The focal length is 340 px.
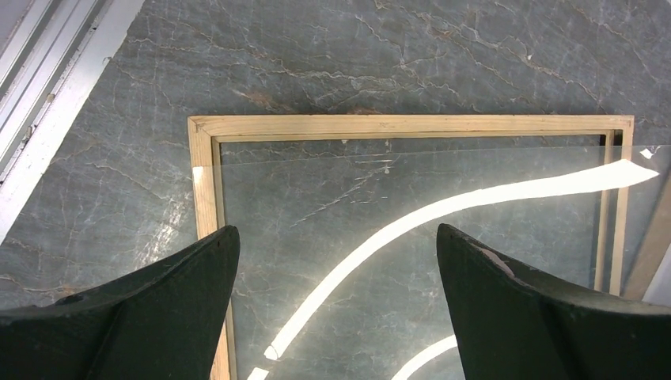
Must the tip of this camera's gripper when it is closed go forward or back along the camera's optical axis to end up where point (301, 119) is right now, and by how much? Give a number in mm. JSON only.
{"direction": "forward", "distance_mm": 121}

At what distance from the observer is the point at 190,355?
100 millimetres

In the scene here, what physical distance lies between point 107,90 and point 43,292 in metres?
0.160

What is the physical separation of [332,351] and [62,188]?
0.262 m

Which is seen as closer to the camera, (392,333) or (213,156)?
(213,156)

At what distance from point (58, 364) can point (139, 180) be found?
0.777 ft

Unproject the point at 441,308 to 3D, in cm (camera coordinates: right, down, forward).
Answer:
(10.2, 11.9, 34.8)

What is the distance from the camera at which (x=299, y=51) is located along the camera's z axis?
0.281m

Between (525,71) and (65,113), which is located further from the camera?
(525,71)

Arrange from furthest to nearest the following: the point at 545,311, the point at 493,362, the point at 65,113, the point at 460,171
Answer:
1. the point at 460,171
2. the point at 65,113
3. the point at 493,362
4. the point at 545,311

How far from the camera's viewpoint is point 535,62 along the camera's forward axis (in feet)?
1.115

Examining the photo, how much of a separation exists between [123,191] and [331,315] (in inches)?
8.04

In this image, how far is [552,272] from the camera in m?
0.380

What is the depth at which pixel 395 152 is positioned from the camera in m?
0.314

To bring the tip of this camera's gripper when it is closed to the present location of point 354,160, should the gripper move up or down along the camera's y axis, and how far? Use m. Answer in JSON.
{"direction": "up", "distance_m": 0.046}

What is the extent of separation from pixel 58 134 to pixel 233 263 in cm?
20.9

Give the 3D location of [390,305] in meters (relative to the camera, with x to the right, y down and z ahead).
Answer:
(0.048, 0.112, 0.333)

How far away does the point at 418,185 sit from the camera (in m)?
0.324

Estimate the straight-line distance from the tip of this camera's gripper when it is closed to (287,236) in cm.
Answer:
15.7

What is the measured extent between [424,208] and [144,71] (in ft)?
0.860

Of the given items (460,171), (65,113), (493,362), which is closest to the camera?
(493,362)

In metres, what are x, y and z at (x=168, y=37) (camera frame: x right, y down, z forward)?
(-0.130, -0.116, 0.256)

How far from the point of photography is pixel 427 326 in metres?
0.346

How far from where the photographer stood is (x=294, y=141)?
0.290 meters

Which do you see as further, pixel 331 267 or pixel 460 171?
pixel 460 171

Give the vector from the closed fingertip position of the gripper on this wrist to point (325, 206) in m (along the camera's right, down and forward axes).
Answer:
(-0.012, -0.005, 0.154)

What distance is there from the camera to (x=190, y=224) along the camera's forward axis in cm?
27.7
